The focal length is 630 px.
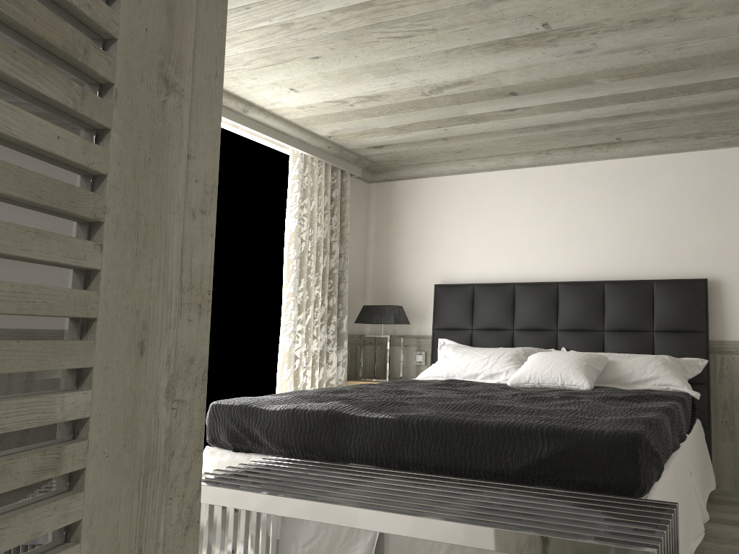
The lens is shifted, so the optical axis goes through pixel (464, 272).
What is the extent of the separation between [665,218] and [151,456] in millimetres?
4833

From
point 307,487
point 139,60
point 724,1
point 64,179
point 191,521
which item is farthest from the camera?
point 724,1

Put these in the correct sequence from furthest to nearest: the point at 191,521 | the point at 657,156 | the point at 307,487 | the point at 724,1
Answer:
1. the point at 657,156
2. the point at 724,1
3. the point at 307,487
4. the point at 191,521

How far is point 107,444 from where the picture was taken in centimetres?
87

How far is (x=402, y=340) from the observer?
5899 millimetres

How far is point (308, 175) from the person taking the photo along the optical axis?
17.7 ft

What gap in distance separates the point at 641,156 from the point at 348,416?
359 cm

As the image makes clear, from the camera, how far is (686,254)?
16.9 feet

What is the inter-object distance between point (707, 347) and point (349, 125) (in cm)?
330

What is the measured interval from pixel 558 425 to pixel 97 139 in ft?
6.78

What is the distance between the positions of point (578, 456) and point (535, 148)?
355cm

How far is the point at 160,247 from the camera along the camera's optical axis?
3.29 ft

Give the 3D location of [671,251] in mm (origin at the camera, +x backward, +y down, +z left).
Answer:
(-5200, -172, -1711)

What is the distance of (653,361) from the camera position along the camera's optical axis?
15.1 feet

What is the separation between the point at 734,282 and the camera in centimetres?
498

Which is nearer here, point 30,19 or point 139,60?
point 30,19

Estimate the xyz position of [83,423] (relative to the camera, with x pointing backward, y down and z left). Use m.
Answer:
(-0.84, 0.20, 0.51)

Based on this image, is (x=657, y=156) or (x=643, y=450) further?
(x=657, y=156)

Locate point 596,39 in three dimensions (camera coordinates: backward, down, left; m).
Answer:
(-3.50, -1.29, -0.74)

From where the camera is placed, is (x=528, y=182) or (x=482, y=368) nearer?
(x=482, y=368)

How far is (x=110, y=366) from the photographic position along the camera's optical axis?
88 cm

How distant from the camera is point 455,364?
5.16m

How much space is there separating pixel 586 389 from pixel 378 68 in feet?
8.23
